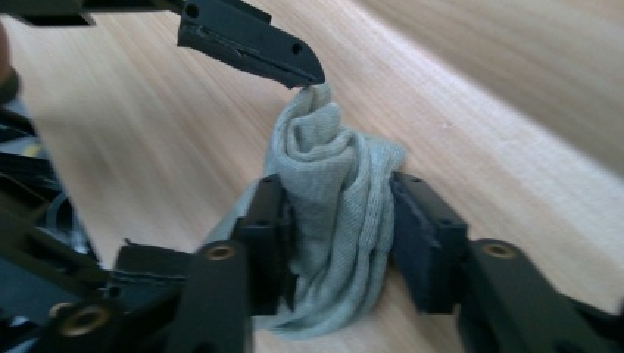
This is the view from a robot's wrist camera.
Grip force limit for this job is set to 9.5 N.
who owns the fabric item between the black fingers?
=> can't tell from the photo
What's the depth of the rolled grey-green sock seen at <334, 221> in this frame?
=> 92 mm
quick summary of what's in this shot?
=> Black gripper fingers are around a bunched grey-green knit cloth on a light wooden surface.
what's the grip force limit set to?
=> 9.5 N
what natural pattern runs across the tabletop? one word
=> woodgrain
